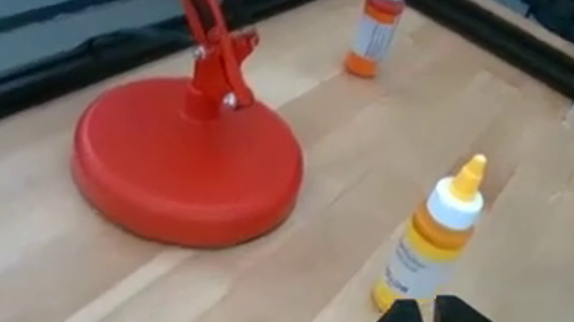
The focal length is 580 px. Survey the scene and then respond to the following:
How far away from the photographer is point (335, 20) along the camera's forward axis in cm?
65.1

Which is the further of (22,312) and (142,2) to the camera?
(142,2)

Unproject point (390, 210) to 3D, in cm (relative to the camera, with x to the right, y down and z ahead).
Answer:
(7.7, 3.7, 42.4)

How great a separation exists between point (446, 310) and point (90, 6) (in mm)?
2421

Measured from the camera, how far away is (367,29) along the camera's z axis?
0.546m

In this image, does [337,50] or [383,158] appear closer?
[383,158]

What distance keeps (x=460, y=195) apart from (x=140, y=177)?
18.5 centimetres

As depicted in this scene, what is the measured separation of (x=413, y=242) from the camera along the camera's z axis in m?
0.318

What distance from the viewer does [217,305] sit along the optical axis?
323 mm

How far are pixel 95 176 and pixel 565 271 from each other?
340 mm

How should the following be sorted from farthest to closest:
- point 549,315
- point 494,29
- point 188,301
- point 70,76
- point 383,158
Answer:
1. point 494,29
2. point 383,158
3. point 70,76
4. point 549,315
5. point 188,301

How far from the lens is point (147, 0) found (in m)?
2.472

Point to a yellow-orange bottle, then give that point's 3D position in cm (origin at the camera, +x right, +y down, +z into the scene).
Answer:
[431,238], at (8.0, 4.2, 30.9)

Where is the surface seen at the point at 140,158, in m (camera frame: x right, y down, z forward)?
(-0.087, -0.001, 0.365)

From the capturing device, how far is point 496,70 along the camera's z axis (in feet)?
2.189

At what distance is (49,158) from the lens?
0.381 metres

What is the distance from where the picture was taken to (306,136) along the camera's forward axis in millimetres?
469

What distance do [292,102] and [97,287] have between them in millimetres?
245
